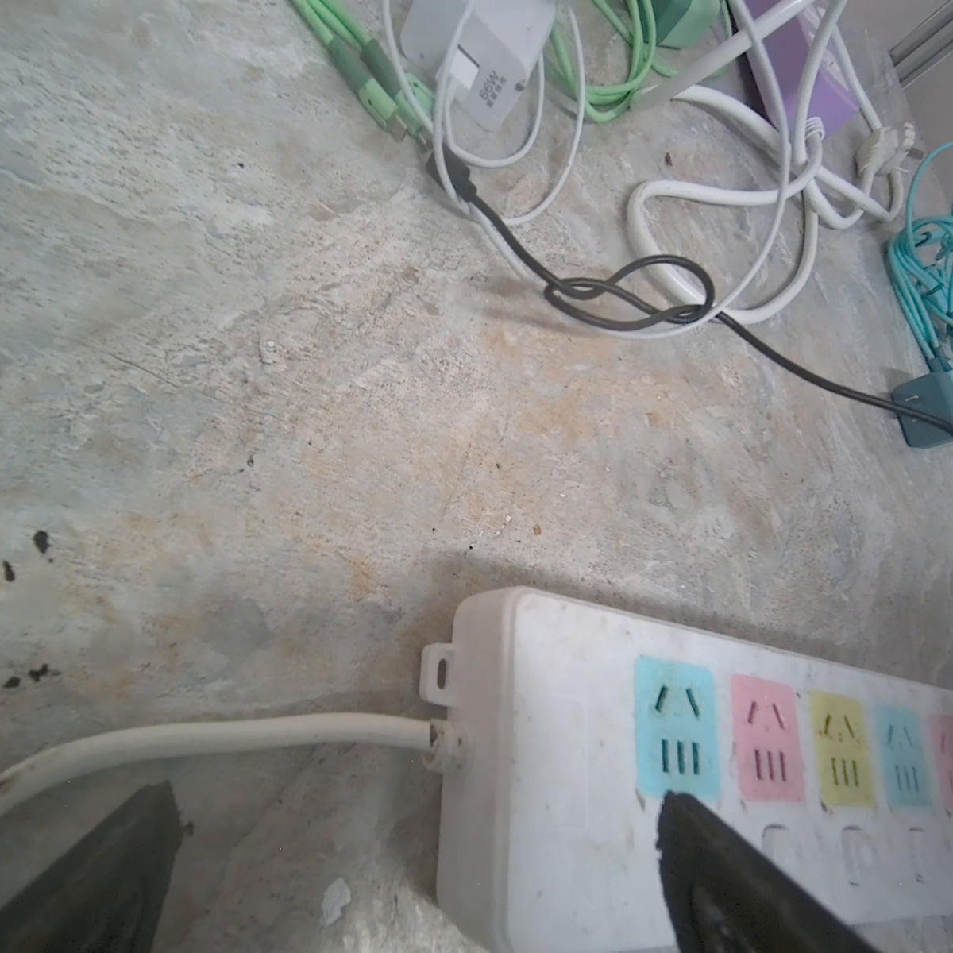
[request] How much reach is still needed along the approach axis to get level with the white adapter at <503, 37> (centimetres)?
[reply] 19.0 cm.
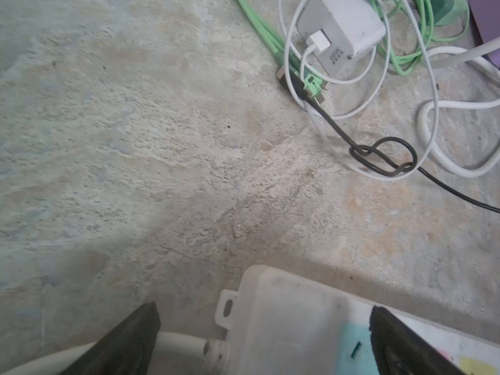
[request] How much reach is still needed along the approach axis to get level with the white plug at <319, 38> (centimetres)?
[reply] 13.2 cm.
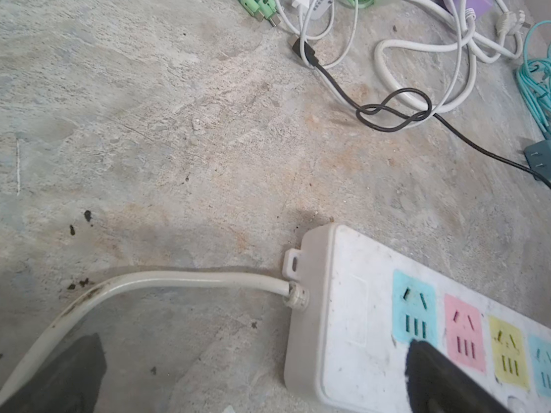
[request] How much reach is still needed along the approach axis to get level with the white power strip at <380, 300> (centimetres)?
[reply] 6.2 cm.
